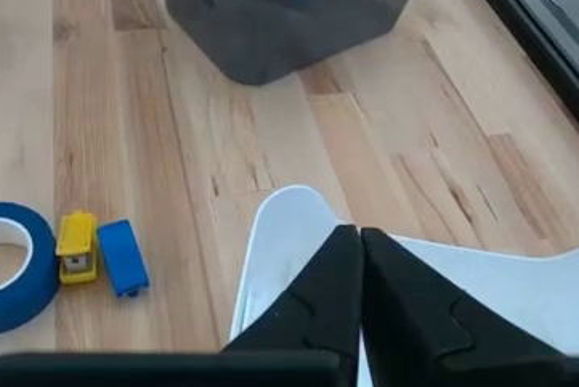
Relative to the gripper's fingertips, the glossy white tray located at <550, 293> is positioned 12 cm right, 11 cm down and 14 cm forward.
